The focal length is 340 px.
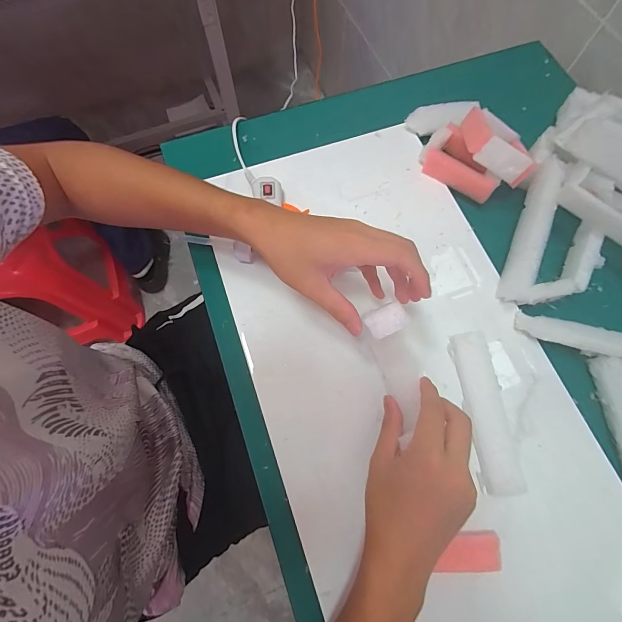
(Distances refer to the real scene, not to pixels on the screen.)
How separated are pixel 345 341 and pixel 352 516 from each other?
16.4 centimetres

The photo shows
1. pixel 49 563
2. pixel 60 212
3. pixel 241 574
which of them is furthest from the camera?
pixel 241 574

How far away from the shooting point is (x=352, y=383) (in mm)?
351

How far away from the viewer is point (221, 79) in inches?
38.88

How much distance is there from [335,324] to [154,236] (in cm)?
96.1

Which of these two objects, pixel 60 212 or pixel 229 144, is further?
pixel 229 144

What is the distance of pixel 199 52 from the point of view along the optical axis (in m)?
1.340

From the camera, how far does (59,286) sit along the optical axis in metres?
0.858

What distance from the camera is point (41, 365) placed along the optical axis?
27.7cm

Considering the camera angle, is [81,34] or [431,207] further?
[81,34]

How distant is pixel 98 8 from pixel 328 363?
1.601m

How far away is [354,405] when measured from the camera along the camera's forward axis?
1.127 ft

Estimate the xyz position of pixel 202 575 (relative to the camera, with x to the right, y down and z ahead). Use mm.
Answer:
(-303, 739, 949)

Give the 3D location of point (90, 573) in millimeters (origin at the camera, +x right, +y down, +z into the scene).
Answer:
(-155, 185, 239)

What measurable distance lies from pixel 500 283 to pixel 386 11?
3.415 feet

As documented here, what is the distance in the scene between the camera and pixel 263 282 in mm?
388

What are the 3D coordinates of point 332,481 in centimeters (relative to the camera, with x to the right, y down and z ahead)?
(2.0, 16.0, 32.0)

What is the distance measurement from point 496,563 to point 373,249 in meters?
0.289

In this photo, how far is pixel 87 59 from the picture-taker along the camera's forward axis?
136.0 centimetres

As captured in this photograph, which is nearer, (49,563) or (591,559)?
(49,563)

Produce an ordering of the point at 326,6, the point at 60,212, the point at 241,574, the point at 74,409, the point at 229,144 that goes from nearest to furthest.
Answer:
the point at 74,409, the point at 60,212, the point at 229,144, the point at 241,574, the point at 326,6

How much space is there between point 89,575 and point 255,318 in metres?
0.242

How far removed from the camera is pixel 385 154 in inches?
17.64
